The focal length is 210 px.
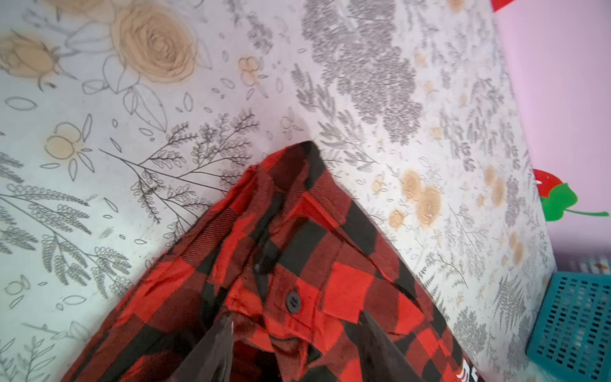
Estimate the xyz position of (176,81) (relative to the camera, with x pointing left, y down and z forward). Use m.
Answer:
(0.071, -0.065, 0.125)

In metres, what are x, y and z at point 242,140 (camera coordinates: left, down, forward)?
(0.038, -0.037, 0.145)

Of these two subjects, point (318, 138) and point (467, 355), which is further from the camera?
point (467, 355)

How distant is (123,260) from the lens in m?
0.122

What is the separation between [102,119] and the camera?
11.2cm

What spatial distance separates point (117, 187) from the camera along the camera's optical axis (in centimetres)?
11.7

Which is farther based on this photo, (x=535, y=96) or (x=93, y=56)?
(x=535, y=96)

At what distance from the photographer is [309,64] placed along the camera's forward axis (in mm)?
162

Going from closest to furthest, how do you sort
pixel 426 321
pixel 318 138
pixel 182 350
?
pixel 182 350, pixel 318 138, pixel 426 321

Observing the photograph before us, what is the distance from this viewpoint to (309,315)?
14.5cm

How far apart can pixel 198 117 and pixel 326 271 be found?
0.129 m

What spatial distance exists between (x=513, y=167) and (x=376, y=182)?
288 mm

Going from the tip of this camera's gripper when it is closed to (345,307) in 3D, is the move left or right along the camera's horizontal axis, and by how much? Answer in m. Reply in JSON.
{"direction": "right", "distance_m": 0.038}

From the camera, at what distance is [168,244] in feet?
0.431

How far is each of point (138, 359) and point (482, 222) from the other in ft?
1.307

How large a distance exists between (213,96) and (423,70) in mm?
211

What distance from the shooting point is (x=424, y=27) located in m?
0.213

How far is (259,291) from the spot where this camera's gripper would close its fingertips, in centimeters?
5.1

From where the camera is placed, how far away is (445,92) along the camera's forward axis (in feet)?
0.780

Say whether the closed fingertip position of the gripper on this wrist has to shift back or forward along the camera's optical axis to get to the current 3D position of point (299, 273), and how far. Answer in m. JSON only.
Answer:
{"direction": "forward", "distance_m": 0.053}

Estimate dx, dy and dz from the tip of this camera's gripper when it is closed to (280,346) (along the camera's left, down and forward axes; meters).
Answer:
(0.011, 0.041, 0.048)

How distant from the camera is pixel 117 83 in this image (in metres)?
0.114

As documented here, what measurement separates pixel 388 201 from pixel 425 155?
0.071 m

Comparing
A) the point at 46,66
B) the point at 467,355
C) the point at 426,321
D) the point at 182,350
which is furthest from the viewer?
the point at 467,355

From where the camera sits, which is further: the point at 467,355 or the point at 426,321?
the point at 467,355

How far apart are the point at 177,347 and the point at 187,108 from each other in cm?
13.6

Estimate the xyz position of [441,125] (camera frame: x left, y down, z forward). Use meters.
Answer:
(-0.161, -0.078, 0.239)
